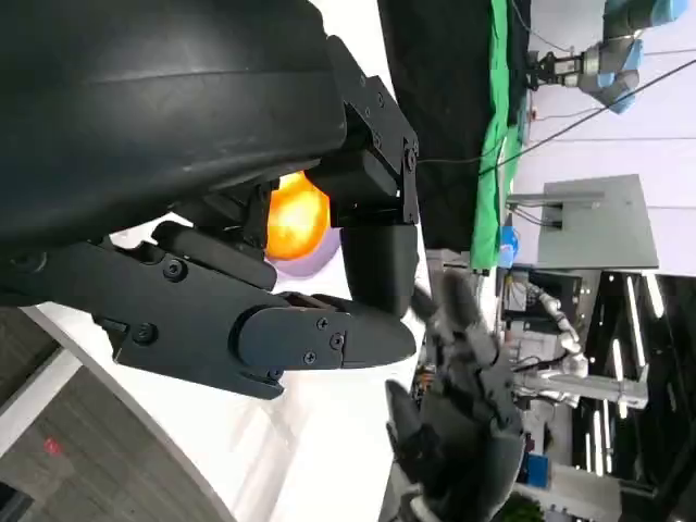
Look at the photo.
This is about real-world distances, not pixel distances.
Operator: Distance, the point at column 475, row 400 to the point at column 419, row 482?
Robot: Approx. 2.8 inches.
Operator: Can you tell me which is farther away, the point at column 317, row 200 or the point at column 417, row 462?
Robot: The point at column 317, row 200.
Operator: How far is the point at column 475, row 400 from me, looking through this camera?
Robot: Approx. 10.1 inches.
